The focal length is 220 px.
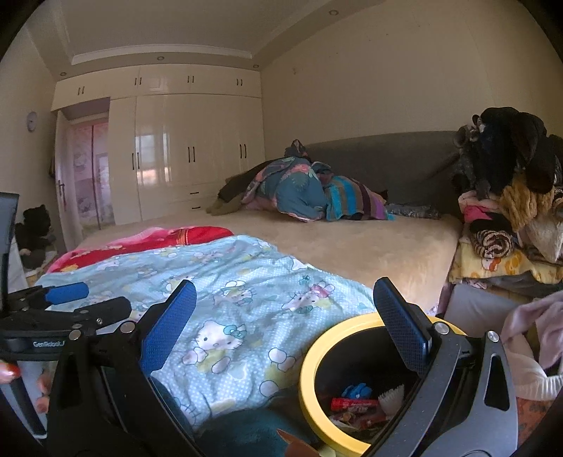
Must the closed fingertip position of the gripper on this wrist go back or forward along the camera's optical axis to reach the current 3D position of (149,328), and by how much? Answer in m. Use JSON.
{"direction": "back", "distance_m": 0.055}

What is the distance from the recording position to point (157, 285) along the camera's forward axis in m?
0.483

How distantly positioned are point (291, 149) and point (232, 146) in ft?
4.217

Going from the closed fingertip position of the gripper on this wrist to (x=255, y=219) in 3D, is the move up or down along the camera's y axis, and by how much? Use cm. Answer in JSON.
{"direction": "up", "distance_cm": 6.2}

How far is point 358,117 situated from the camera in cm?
186.8

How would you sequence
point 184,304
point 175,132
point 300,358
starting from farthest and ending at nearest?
point 175,132 > point 300,358 > point 184,304

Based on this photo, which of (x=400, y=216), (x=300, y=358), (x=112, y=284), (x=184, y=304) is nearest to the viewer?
(x=184, y=304)

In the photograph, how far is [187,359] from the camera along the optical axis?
0.259 m

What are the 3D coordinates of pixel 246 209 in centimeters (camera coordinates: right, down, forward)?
(-30.7, -12.3, 188.6)

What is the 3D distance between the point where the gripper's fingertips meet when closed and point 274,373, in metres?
0.224

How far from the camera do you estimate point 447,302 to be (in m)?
0.714

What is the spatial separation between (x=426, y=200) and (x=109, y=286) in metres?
1.743

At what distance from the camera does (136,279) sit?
19.86 inches

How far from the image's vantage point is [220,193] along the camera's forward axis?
6.170ft

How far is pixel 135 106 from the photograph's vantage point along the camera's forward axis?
2.096 meters

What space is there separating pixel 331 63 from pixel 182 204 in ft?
8.609

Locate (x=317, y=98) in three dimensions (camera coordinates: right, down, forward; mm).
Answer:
(423, -1489, 2253)

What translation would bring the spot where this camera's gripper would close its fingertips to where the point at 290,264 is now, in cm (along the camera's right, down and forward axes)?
(2.1, 7.0, 43.6)

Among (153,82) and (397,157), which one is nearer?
(397,157)

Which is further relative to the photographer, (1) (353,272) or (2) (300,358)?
(1) (353,272)

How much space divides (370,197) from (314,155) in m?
1.175

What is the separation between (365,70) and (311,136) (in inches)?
42.01

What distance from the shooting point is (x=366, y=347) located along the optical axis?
0.312 metres

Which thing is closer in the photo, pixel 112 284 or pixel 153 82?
pixel 112 284

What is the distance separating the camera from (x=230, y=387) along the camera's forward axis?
0.773 feet

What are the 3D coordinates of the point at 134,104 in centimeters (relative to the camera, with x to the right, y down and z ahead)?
(-196.5, -159.7, 208.2)

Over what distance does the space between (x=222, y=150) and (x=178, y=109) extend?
0.914 m
